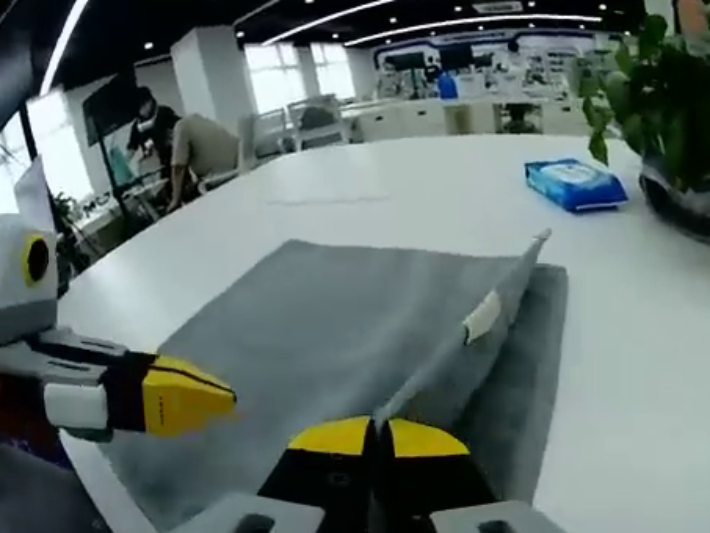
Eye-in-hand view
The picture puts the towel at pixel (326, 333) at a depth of 0.3 meters.
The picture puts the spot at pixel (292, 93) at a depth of 5.1 meters.
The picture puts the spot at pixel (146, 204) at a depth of 1.9 meters.
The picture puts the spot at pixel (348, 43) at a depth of 5.6 meters.
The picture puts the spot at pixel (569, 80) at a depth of 2.4 meters.
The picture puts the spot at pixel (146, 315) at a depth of 0.4 meters.
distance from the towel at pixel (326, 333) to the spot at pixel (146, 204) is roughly 2.2 meters
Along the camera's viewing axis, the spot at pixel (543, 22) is 4.2 meters out.
